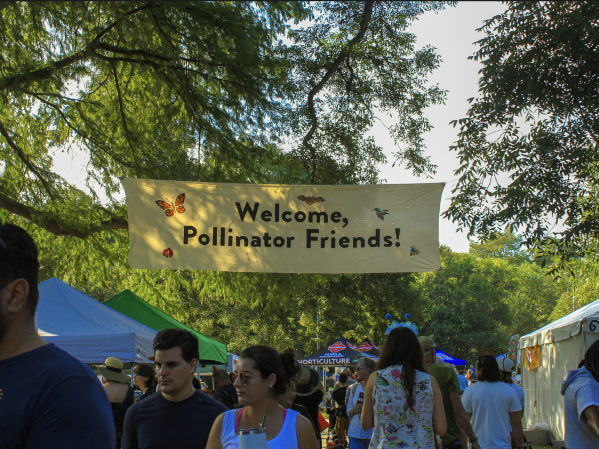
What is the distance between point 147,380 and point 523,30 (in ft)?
26.8

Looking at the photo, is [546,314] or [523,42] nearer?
[523,42]

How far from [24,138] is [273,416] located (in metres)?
8.94

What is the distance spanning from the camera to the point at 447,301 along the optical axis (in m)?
59.5

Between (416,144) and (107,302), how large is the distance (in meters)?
7.88

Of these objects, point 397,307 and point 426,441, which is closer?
point 426,441

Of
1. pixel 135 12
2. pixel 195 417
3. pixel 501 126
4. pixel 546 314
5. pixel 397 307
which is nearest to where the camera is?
pixel 195 417

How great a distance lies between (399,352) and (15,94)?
6365 millimetres

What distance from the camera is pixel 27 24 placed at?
27.3ft

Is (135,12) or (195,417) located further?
(135,12)

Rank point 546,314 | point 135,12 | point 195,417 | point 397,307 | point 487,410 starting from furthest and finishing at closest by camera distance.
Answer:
point 546,314 > point 397,307 > point 135,12 > point 487,410 > point 195,417

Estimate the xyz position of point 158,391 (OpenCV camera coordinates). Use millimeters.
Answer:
(-925, 1095, 3619)

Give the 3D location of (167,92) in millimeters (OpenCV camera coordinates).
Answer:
(-2459, -2455, 10280)

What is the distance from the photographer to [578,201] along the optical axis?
10.5 m

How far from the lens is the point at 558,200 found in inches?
386

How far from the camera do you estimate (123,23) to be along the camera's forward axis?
8406 mm

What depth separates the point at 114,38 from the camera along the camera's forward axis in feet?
29.9

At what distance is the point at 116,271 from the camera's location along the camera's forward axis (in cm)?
1151

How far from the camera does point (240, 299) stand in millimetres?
10897

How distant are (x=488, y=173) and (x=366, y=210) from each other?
4533mm

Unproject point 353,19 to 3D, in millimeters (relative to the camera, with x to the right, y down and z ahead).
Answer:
(1227, -4667, 12493)

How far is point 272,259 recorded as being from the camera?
6576mm

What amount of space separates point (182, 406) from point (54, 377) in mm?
1965
